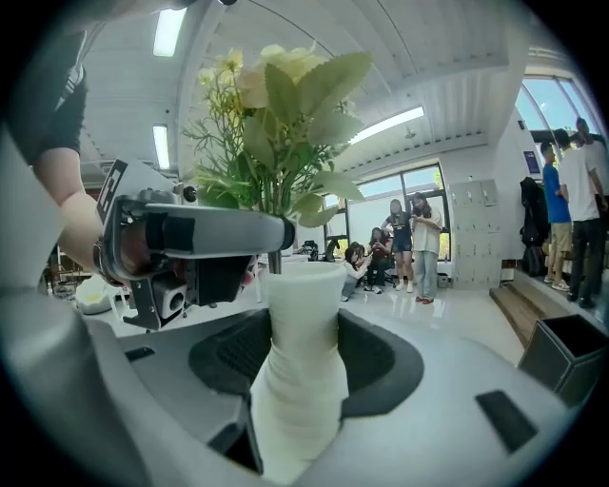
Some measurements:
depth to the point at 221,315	180.3 cm
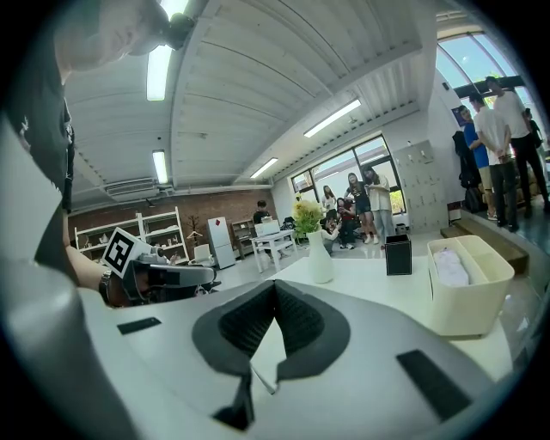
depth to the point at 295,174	484.6 cm
